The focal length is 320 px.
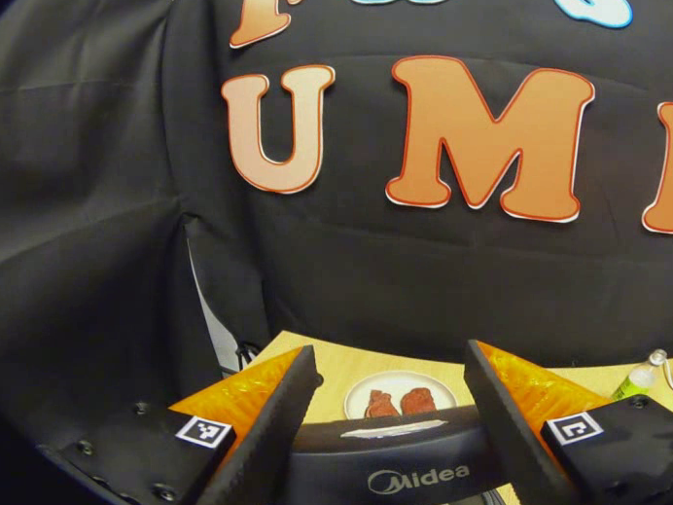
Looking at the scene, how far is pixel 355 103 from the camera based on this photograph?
1.764 ft

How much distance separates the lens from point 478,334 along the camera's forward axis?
0.633m

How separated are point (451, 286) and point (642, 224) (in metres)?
0.436

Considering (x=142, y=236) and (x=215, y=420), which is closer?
(x=215, y=420)

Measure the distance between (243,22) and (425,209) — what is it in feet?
2.278

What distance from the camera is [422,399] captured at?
1.705 feet

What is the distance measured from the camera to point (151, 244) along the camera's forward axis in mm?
790

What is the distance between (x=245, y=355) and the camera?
1149mm

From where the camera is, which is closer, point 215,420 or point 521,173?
point 215,420

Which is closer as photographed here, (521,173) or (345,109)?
(521,173)

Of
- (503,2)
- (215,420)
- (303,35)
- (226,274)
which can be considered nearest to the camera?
(215,420)

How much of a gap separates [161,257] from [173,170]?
11.62 inches

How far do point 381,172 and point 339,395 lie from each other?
520 mm

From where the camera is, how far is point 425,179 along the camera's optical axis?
542 millimetres

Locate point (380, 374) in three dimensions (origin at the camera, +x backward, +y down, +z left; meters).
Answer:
(-0.590, 0.285, -0.081)

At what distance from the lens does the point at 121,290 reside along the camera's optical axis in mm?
699

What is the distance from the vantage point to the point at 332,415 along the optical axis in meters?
0.529

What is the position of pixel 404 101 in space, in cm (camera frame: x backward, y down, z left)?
(-49.6, -31.1, -11.7)

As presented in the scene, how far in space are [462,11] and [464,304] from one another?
2.228ft

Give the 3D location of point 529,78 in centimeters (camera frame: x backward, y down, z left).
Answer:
(-37.6, -33.5, -32.3)

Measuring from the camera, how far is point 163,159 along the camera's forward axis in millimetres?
800

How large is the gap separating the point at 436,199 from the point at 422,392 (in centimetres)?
42.8

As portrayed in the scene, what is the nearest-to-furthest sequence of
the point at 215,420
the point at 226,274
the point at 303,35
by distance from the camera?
the point at 215,420, the point at 303,35, the point at 226,274
